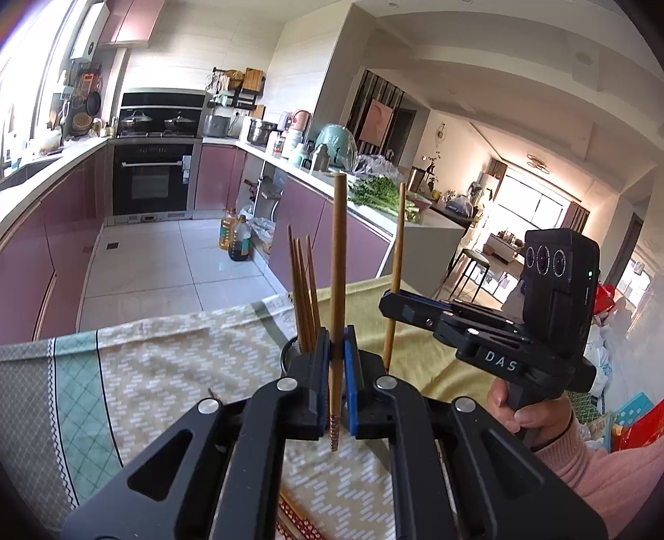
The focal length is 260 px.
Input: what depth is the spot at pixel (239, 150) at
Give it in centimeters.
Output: 198.9
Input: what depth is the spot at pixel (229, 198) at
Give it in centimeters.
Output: 223.8
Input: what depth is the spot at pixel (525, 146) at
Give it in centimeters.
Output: 369.3
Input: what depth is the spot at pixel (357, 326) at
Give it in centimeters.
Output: 44.5
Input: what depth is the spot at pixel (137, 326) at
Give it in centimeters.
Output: 27.5
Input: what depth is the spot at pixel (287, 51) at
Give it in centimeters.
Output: 180.1
